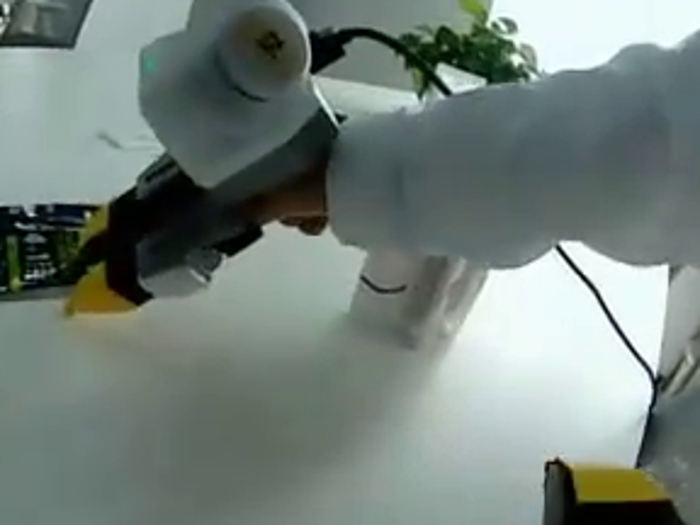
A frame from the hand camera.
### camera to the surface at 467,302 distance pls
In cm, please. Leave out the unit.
37.8

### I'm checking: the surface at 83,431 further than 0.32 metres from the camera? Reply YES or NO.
NO

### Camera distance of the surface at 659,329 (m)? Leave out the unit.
0.593

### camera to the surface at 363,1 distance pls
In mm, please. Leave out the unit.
2823

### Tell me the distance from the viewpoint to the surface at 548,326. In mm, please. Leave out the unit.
476

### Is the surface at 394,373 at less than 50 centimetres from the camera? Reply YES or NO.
YES

